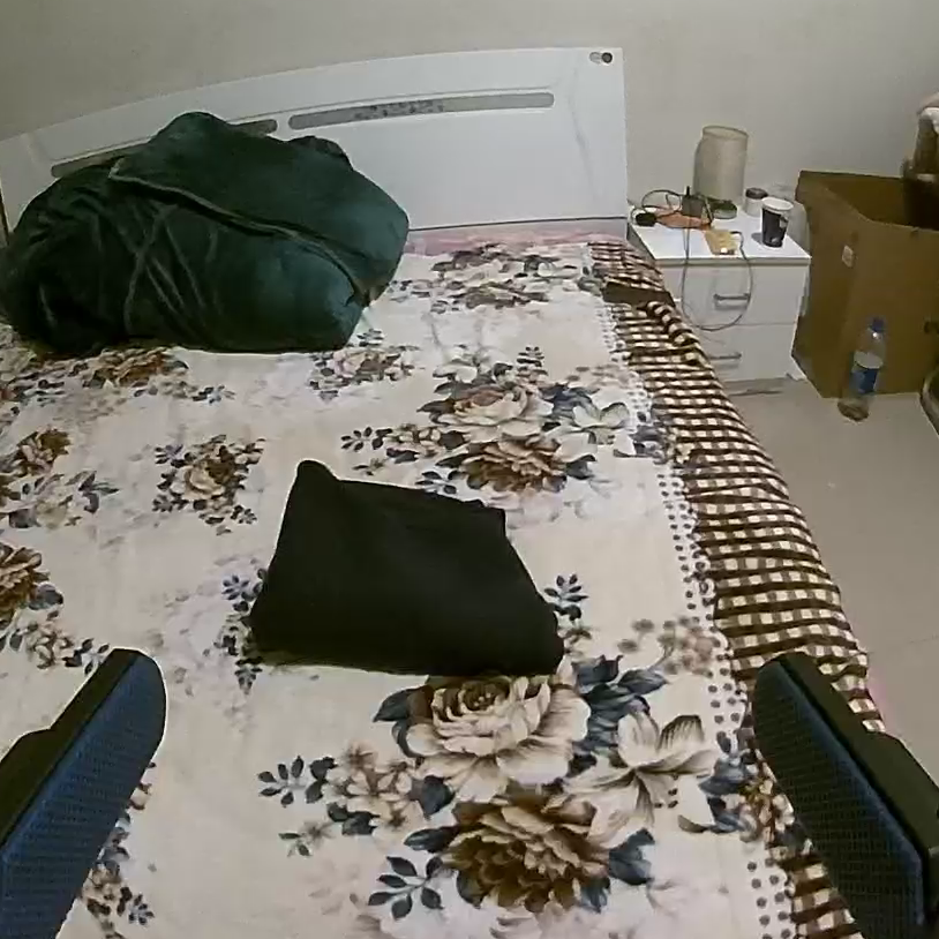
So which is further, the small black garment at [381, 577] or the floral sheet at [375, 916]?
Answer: The small black garment
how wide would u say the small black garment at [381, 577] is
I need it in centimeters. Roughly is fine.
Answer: 34 cm
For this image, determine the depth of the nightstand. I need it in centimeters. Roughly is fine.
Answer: 176 cm
